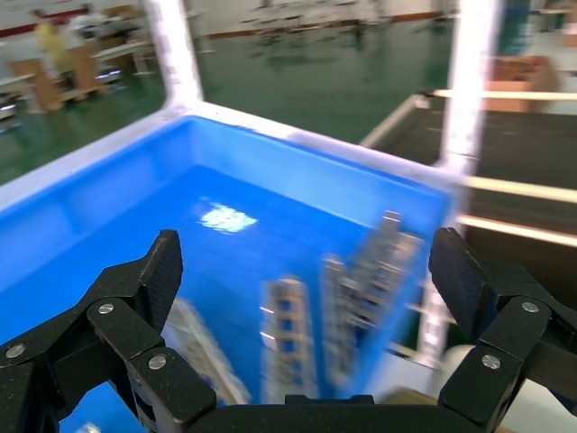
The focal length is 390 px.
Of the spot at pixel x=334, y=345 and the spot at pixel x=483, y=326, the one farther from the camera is the spot at pixel x=334, y=345.
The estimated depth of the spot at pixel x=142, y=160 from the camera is 19 inches.
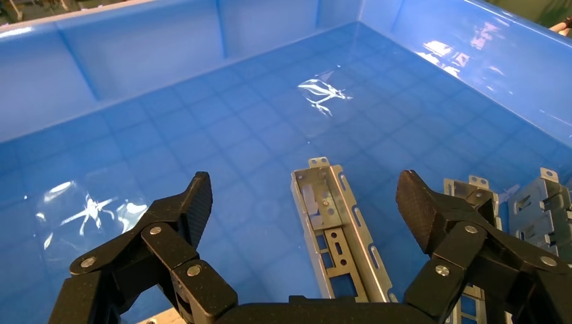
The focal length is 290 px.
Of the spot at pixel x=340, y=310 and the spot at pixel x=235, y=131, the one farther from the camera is the spot at pixel x=235, y=131.
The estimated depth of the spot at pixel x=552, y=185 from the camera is 7 inches.
